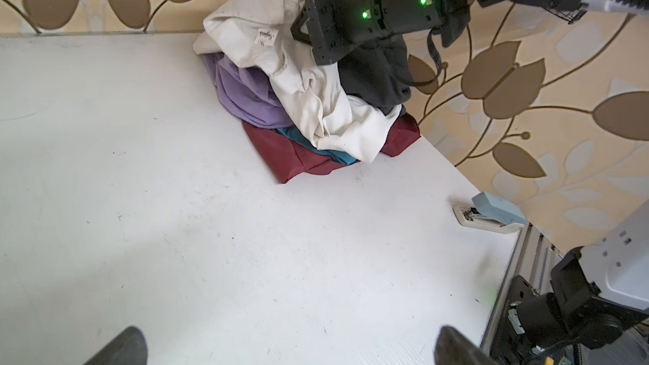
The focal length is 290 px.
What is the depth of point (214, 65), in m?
0.530
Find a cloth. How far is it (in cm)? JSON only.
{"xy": [337, 121], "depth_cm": 41.9}
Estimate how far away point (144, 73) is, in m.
0.456
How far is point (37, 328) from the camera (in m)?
0.236
